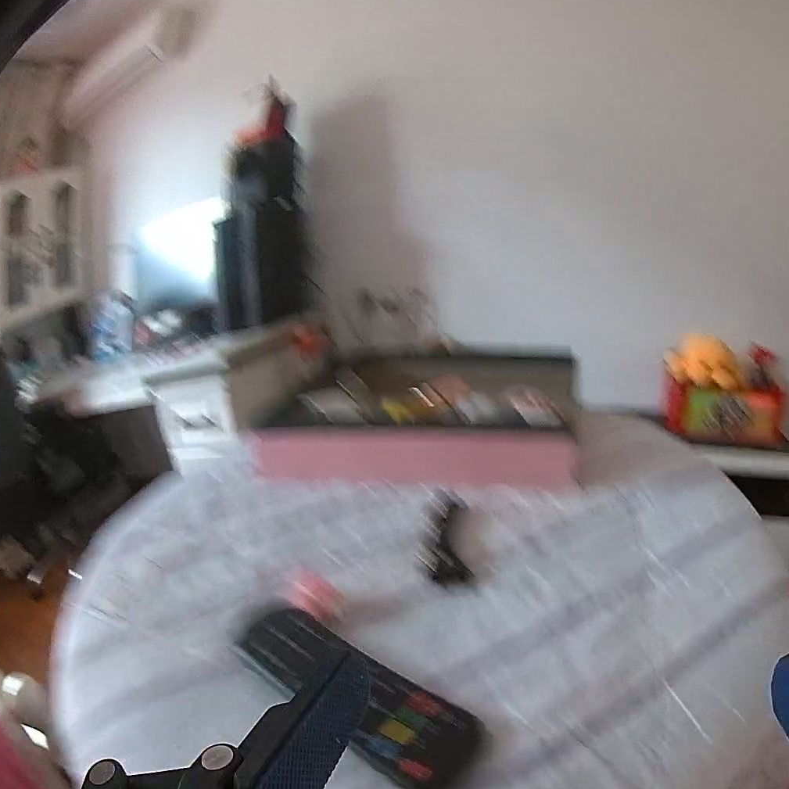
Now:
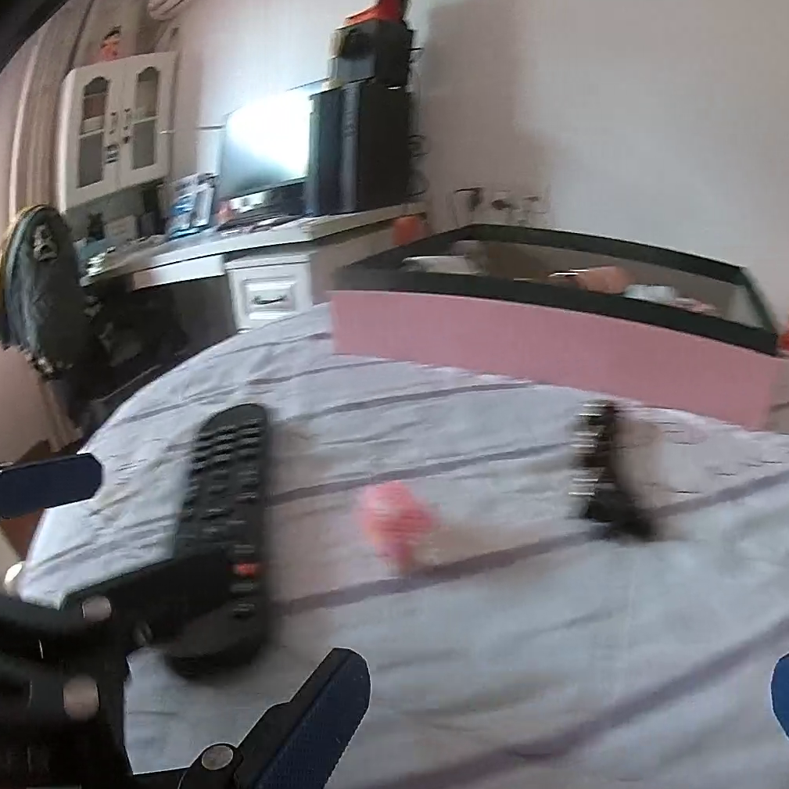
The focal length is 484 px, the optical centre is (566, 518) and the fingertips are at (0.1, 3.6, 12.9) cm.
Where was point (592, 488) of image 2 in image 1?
[431, 558]
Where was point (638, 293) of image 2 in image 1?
[469, 412]
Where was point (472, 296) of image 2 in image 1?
[354, 427]
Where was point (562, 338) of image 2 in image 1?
[419, 451]
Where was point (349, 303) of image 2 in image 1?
[268, 440]
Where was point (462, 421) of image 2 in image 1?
[351, 522]
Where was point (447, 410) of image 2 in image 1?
[341, 515]
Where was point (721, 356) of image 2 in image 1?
[531, 450]
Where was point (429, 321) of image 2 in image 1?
[326, 449]
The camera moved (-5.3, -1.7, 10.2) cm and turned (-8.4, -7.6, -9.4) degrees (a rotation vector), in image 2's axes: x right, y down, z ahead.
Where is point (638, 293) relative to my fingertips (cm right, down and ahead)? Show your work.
In image 1: (469, 412)
Lens distortion: too large to triangulate
Estimated depth: about 25.5 cm
Right of the camera: about 4.1 cm
Down from the camera: about -13.0 cm
From the fingertips = (right, down, depth) - fingertips = (4.1, -13.0, 25.5) - (0.1, 3.6, 12.9) = (4.0, -16.6, 12.6) cm
If I closed now, would that point be between the fingertips? no
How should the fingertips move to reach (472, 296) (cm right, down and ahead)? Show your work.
In image 1: (354, 427)
Lens distortion: too large to triangulate
Estimated depth: about 25.0 cm
Right of the camera: about -5.3 cm
Down from the camera: about -12.6 cm
From the fingertips = (right, down, depth) - fingertips = (-5.3, -12.6, 25.0) - (0.1, 3.6, 12.9) = (-5.4, -16.2, 12.1) cm
If I closed now, would that point be between the fingertips? no
